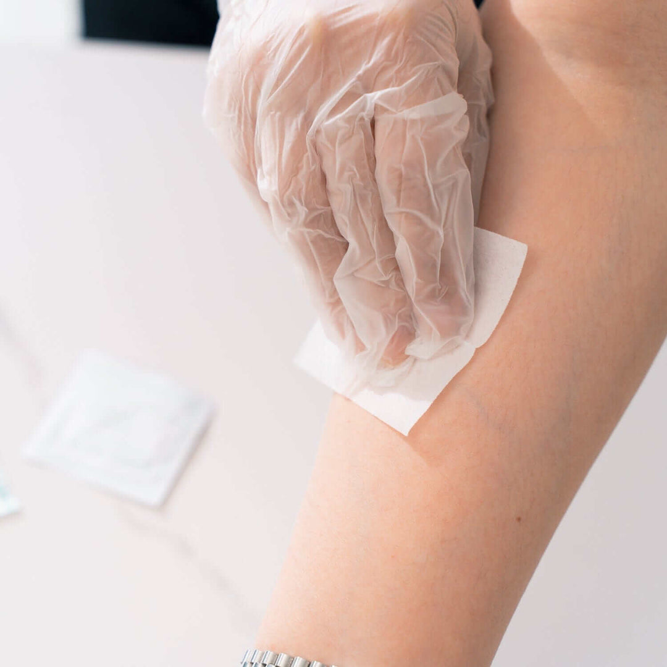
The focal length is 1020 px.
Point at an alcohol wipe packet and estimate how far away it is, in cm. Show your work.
Pixel: (121, 428)
Endpoints: (41, 423), (201, 433)
Span in the image = √((201 − 41)² + (433 − 423)²) = 160 px
Physical span ≈ 5.3 cm
Depth = focal length × physical span ÷ span in the image = 1020 × 5.3 ÷ 160 = 33.8 cm
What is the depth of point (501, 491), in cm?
23.0
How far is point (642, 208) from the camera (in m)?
0.235
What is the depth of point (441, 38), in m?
0.227
